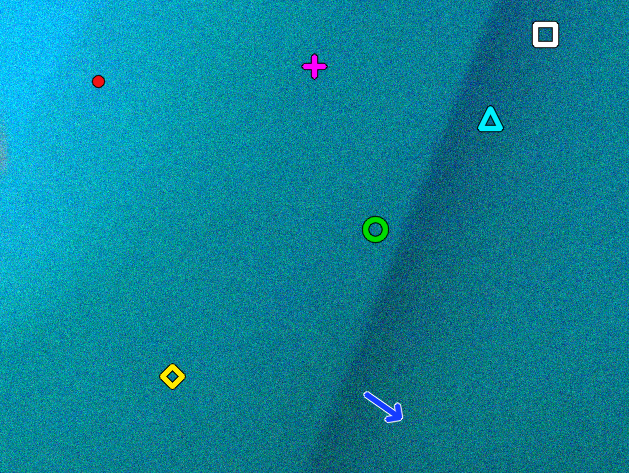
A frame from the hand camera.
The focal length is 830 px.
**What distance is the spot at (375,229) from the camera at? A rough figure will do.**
~81 millimetres

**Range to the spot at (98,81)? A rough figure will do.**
~88 millimetres

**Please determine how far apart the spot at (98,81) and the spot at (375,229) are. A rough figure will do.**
~33 millimetres

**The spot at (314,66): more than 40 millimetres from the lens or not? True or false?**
true

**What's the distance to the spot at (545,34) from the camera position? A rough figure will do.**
~73 millimetres

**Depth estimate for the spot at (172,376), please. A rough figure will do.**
~89 millimetres

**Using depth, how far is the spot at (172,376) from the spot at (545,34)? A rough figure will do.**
~49 millimetres

